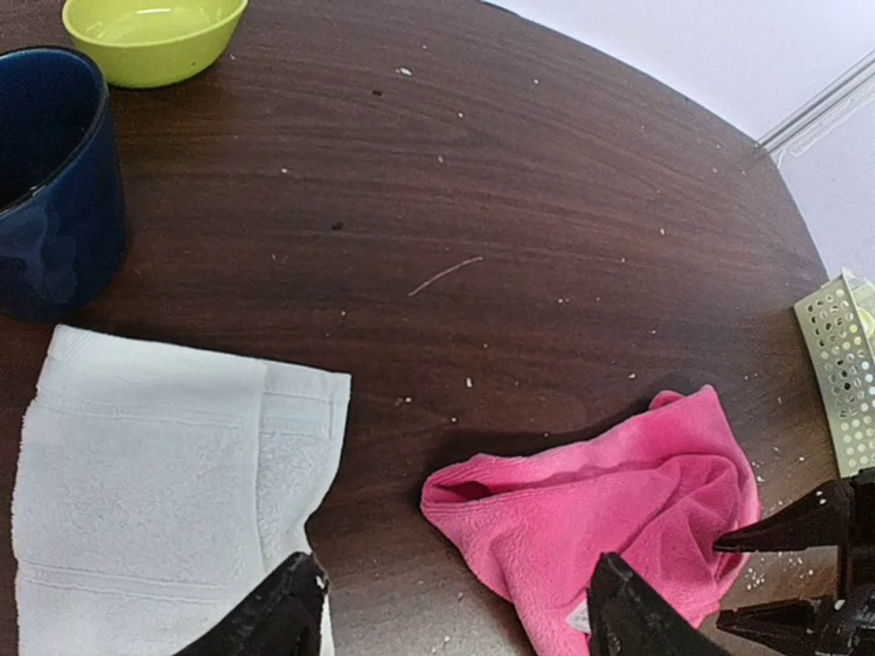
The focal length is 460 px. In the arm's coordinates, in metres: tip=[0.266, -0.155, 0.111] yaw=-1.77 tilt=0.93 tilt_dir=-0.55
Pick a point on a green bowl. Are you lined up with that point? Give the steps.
Green bowl: at (146, 44)
Where the gripper would land, going straight down: (353, 558)
Error right in the image ~ -0.149 m
Error up in the image ~ 0.211 m
Image right, in the arm's axes = (cos(yaw), sin(yaw)) = (cos(-1.77), sin(-1.77)) = (-0.198, -0.980)
Image up, in the arm's axes = (-sin(yaw), cos(yaw)) = (0.980, -0.198)
Move = error right * image right + error up * image up = -0.149 * (-0.198, -0.980) + 0.211 * (0.980, -0.198) = (0.236, 0.104) m
Goal = tip + move = (0.266, -0.155) + (0.236, 0.104) = (0.502, -0.051) m
Length of the move = sqrt(0.236**2 + 0.104**2) = 0.258 m
Lined up (within 0.02 m)? 0.258 >= 0.02, so no
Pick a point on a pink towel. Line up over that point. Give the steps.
Pink towel: at (648, 492)
Where the gripper would land, going straight down: (353, 558)
Error right in the image ~ 0.142 m
Error up in the image ~ 0.029 m
Image right, in the arm's axes = (cos(yaw), sin(yaw)) = (cos(-1.77), sin(-1.77)) = (-0.198, -0.980)
Image up, in the arm's axes = (-sin(yaw), cos(yaw)) = (0.980, -0.198)
Move = error right * image right + error up * image up = 0.142 * (-0.198, -0.980) + 0.029 * (0.980, -0.198) = (0.000, -0.145) m
Goal = tip + move = (0.266, -0.155) + (0.000, -0.145) = (0.266, -0.300) m
Length of the move = sqrt(0.000**2 + (-0.145)**2) = 0.145 m
Lined up already (within 0.02 m)? 0.145 >= 0.02, so no
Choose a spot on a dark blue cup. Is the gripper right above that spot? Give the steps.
Dark blue cup: at (62, 198)
Where the gripper would land, going straight down: (353, 558)
Error right in the image ~ -0.126 m
Error up in the image ~ 0.095 m
Image right, in the arm's axes = (cos(yaw), sin(yaw)) = (cos(-1.77), sin(-1.77)) = (-0.198, -0.980)
Image up, in the arm's axes = (-sin(yaw), cos(yaw)) = (0.980, -0.198)
Move = error right * image right + error up * image up = -0.126 * (-0.198, -0.980) + 0.095 * (0.980, -0.198) = (0.118, 0.105) m
Goal = tip + move = (0.266, -0.155) + (0.118, 0.105) = (0.384, -0.050) m
Length of the move = sqrt(0.118**2 + 0.105**2) = 0.158 m
Lined up (within 0.02 m)? 0.158 >= 0.02, so no
